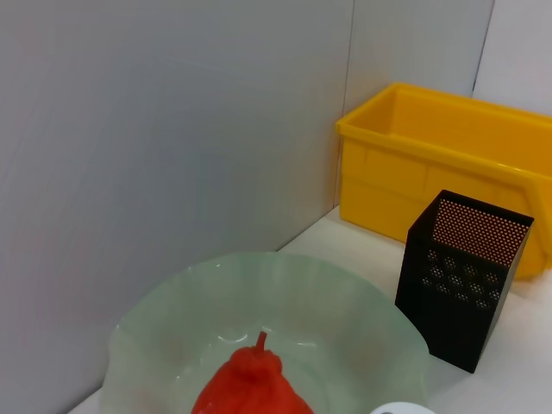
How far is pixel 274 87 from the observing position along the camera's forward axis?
1.419 feet

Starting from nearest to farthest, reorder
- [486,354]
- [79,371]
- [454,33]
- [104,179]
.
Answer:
[104,179], [79,371], [486,354], [454,33]

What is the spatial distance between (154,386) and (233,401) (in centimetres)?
8.0

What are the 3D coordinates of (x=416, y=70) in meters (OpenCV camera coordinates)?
(0.179, -0.171, 0.647)

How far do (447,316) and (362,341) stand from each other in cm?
6.6

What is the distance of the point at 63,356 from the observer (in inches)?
14.04

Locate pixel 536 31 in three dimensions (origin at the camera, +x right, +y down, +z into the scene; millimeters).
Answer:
(382, -257, 762)

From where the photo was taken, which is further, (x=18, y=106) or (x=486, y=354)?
(x=486, y=354)

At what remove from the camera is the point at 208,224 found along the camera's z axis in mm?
428

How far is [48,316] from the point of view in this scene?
0.335 m

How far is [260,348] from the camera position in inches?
13.65

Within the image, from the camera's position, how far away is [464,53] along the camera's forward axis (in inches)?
29.99

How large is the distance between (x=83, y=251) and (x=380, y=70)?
0.379 meters

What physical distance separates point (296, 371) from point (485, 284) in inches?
6.09

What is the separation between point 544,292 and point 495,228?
12.2 cm

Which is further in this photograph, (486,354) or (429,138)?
(429,138)

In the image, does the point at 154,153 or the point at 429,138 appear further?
the point at 429,138

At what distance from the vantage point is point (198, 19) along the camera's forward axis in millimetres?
344

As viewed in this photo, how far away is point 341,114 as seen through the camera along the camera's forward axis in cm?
53.7

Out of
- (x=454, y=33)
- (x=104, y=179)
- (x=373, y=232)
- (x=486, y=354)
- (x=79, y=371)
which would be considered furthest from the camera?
(x=454, y=33)

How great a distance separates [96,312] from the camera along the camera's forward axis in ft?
1.200

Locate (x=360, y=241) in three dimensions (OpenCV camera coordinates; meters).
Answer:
(0.095, 0.034, 0.551)

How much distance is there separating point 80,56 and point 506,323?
0.395 meters
